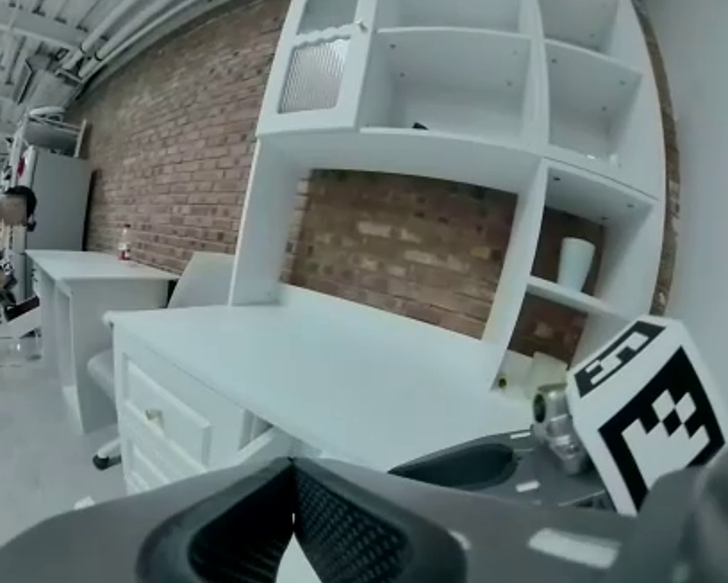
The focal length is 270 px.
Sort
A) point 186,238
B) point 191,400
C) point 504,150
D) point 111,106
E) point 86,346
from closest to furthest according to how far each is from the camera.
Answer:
point 191,400, point 504,150, point 86,346, point 186,238, point 111,106

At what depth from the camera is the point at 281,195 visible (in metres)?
0.86

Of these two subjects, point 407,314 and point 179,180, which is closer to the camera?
point 407,314

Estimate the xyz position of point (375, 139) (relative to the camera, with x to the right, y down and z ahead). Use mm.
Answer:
(40, -374, 651)

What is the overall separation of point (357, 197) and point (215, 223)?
70.2 centimetres

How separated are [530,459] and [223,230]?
130.2 cm

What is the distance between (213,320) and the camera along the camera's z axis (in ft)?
1.85

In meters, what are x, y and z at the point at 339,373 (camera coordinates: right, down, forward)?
(-0.039, 0.141, 0.451)

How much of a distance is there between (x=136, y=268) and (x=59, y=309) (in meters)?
0.48

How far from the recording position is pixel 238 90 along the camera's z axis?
1127mm

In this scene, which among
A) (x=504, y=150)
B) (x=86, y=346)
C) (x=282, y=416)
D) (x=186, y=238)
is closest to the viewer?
(x=282, y=416)

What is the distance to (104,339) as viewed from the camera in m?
0.79

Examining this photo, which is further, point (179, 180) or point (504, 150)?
point (179, 180)

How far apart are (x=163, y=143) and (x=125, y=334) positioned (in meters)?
1.56

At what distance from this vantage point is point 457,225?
2.851ft

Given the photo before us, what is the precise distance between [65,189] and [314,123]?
7.677 feet

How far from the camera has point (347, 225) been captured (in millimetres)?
971

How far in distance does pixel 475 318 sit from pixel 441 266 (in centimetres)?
19.2

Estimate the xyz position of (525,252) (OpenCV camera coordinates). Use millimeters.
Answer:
(329, -84, 542)

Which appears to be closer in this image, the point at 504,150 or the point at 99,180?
the point at 504,150

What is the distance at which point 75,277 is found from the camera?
2.151 ft

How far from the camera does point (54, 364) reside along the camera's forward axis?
92.9cm

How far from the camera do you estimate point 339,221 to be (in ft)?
3.21
